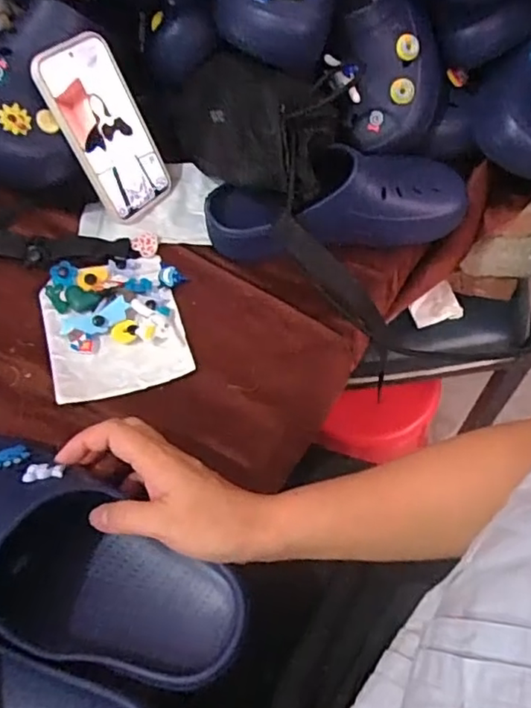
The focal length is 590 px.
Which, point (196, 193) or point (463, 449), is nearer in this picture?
point (463, 449)

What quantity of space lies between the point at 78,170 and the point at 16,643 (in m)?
0.405

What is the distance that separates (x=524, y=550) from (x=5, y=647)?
0.292 meters

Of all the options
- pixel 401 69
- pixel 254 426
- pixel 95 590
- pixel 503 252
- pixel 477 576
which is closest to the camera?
pixel 477 576

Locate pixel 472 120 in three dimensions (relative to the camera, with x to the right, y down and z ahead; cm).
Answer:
(22.7, -25.6, 62.7)

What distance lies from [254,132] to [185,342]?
0.206 meters

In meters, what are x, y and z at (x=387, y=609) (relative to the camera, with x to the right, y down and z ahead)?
(0.092, 0.192, 0.447)

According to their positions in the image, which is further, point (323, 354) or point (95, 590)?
point (323, 354)

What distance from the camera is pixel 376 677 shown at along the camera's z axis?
1.128ft

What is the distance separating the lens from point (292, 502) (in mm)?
399

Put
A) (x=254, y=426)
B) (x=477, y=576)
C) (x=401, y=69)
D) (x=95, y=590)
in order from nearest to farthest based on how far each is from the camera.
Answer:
(x=477, y=576) → (x=95, y=590) → (x=254, y=426) → (x=401, y=69)

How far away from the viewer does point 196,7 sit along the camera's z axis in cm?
53.0

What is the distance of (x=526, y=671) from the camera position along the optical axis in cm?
22.5

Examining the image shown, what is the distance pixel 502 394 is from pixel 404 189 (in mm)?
419

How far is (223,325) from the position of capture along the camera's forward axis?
54.6 cm

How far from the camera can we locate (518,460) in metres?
0.411

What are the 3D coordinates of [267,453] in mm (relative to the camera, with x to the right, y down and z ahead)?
(2, 81, 487)

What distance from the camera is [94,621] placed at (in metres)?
0.401

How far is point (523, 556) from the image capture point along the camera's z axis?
0.253 meters

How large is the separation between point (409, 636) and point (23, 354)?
0.387 metres

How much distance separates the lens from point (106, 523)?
402 mm

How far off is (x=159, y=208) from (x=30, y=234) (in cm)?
13.1

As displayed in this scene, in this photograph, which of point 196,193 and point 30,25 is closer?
point 30,25
